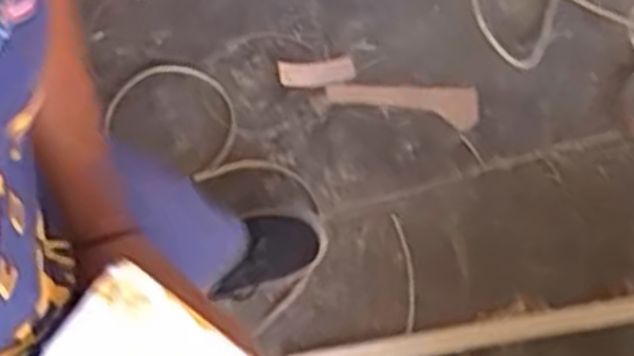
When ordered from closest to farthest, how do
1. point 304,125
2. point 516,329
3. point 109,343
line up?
point 109,343
point 516,329
point 304,125

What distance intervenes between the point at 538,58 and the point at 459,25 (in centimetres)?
15.2

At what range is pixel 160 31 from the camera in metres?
1.648

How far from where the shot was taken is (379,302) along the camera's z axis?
4.654 feet

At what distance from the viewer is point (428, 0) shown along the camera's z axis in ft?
5.513

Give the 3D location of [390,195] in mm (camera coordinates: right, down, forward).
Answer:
(117, 28, 1507)

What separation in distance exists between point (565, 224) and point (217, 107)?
0.597m

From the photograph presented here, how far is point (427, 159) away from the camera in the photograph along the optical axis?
1542 millimetres

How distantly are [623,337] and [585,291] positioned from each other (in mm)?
88

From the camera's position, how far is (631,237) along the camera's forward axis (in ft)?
4.855

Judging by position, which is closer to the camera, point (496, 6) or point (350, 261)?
point (350, 261)

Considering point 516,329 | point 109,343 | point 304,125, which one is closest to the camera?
point 109,343

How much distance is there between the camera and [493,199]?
1.506 meters

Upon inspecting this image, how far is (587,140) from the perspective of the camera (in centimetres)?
154.6

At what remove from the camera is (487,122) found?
5.145 feet

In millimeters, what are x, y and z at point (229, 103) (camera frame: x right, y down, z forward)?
(-146, -125, 1593)

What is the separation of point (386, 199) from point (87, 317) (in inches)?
43.61

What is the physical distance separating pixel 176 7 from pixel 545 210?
0.719 m

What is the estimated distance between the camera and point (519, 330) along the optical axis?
4.578 feet

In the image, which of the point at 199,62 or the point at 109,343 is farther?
the point at 199,62

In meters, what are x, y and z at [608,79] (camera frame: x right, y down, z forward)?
(0.488, -0.165, 1.588)

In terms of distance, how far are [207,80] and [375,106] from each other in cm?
28.8

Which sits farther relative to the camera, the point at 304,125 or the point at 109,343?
the point at 304,125
